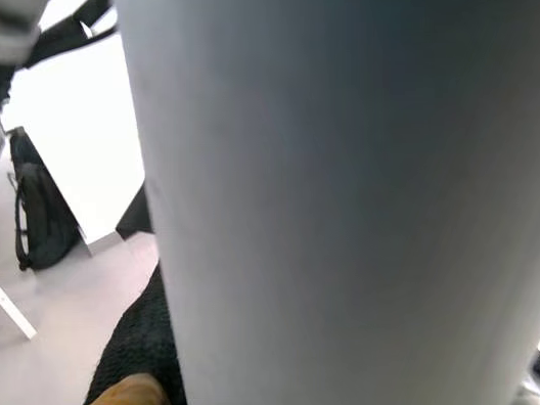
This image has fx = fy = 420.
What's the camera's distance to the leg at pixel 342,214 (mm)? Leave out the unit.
54
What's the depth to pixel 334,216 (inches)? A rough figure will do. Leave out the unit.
2
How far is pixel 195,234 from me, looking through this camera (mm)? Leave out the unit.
64
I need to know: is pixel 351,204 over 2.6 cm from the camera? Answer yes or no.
Yes
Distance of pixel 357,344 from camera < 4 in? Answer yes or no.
Yes
